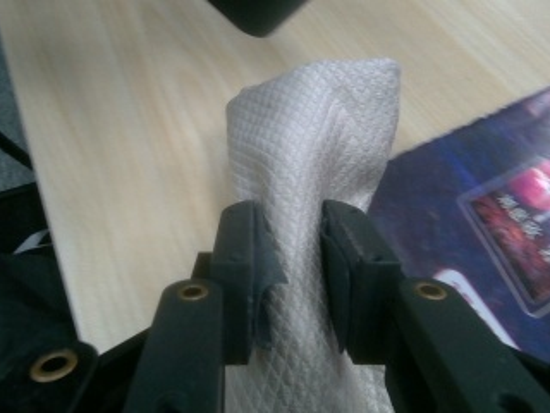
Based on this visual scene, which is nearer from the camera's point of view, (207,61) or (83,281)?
(83,281)

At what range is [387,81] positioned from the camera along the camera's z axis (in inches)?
3.93

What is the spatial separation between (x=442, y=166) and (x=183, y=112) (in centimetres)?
9.9

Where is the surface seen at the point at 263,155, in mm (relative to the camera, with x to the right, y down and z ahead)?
(-3, -12, 88)

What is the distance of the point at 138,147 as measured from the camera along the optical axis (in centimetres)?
13.9

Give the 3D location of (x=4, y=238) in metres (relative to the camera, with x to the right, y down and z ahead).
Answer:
(-0.230, 0.027, 0.302)

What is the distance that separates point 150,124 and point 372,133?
3.46 inches

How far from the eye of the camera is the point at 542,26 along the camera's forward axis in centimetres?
18.9

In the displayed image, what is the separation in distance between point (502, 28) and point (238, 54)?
0.427 feet

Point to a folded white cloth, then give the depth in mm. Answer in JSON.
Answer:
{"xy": [311, 147], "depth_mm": 87}

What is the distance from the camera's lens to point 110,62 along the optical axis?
15.8 centimetres

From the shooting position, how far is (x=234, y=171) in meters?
0.096

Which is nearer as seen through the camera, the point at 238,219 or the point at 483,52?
the point at 238,219

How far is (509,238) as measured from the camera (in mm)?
124

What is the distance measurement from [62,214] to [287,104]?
87mm

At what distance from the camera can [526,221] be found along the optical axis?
0.417 ft

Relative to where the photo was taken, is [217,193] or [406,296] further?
[217,193]

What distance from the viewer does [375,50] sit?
173 mm
